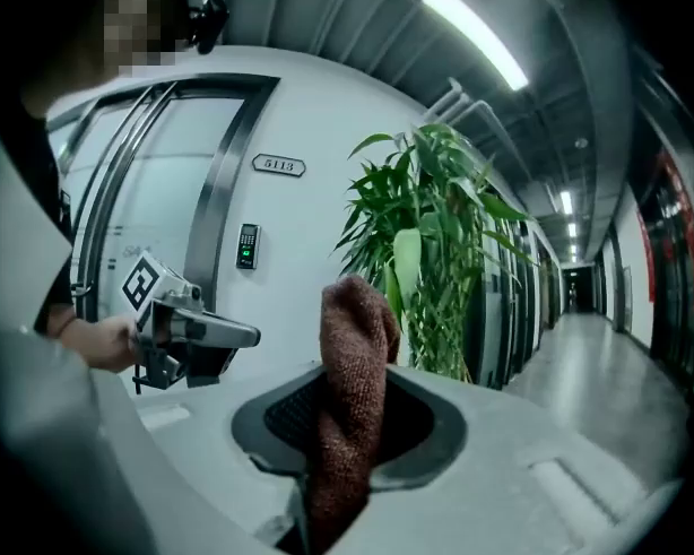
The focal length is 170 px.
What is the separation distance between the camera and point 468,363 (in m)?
1.28

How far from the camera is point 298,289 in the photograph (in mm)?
724

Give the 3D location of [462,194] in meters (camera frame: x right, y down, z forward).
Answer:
(0.278, -0.199, 0.338)

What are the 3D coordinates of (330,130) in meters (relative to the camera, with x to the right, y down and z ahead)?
(-0.109, -0.908, 0.859)

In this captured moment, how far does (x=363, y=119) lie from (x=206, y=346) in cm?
148.6

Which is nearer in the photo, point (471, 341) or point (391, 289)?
point (391, 289)

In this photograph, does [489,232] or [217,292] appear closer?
[489,232]

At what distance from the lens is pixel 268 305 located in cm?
67.4

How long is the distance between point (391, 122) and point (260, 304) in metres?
1.58

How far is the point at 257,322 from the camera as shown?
651 millimetres

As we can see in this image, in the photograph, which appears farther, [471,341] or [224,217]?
[471,341]

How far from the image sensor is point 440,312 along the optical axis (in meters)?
0.46

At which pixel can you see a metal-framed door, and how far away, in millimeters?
(210, 201), 597 millimeters

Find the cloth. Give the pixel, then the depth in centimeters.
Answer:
(353,375), 7.1 centimeters

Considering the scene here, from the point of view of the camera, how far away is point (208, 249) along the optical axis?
592mm

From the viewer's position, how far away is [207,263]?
58.8cm

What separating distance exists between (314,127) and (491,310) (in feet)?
7.39

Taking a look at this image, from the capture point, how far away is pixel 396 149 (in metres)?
1.03

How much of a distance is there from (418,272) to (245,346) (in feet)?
0.90

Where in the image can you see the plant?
(442,252)
